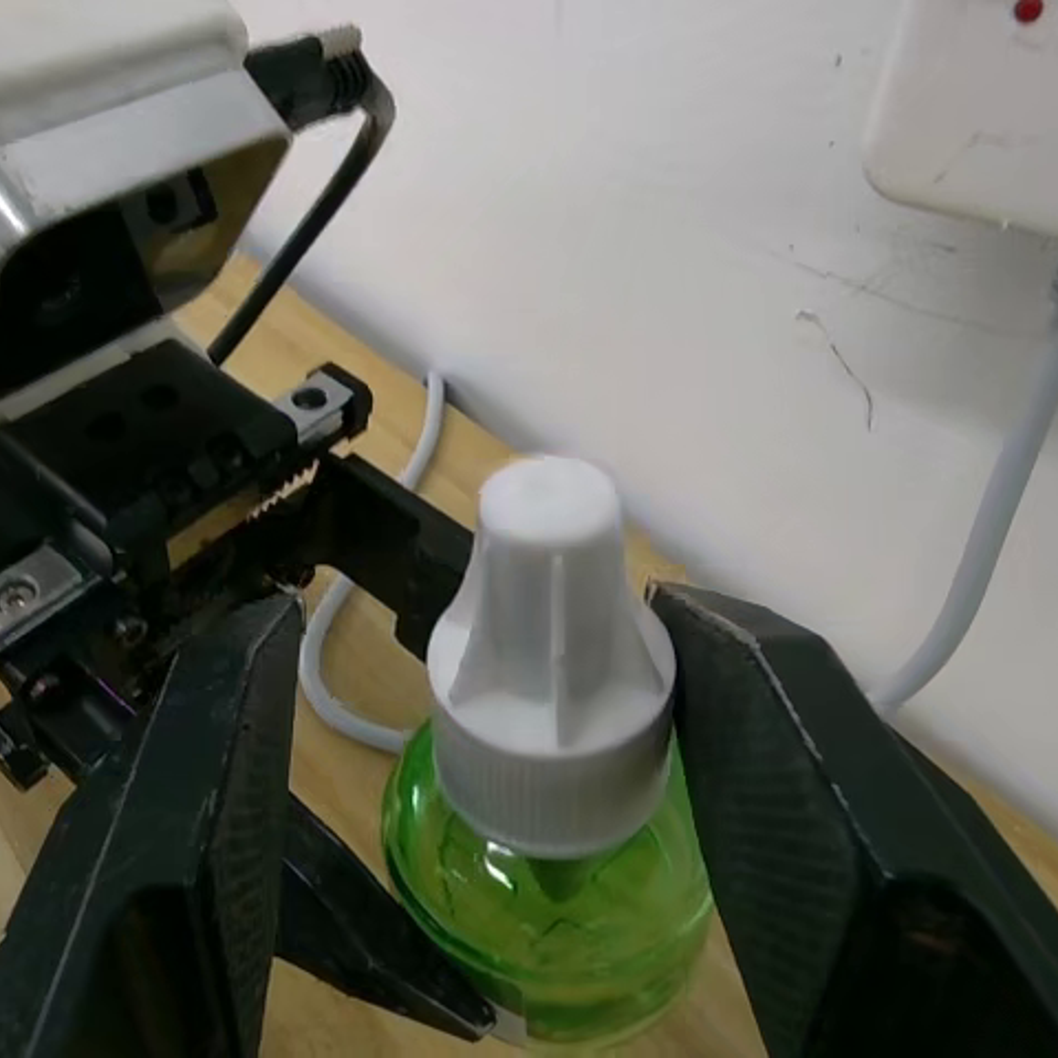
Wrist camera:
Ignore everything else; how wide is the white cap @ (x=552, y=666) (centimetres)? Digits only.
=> 2.6
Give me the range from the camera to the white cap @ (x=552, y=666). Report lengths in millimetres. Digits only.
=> 85
